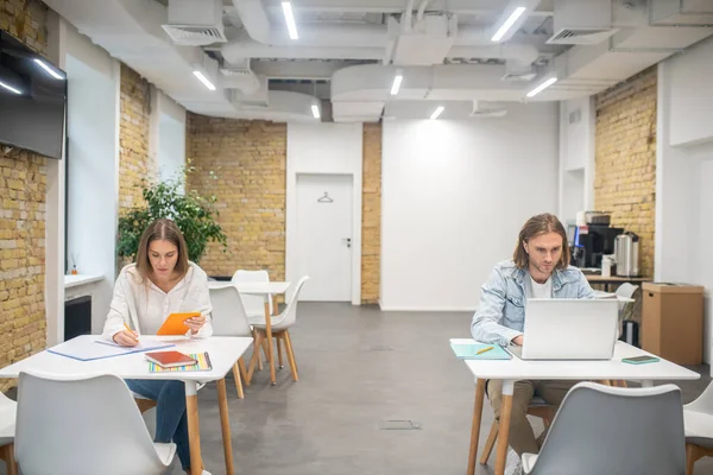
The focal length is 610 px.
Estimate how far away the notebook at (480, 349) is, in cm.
275.8
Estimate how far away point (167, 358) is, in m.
2.533
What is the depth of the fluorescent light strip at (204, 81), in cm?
697.7
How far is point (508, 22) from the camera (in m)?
5.176
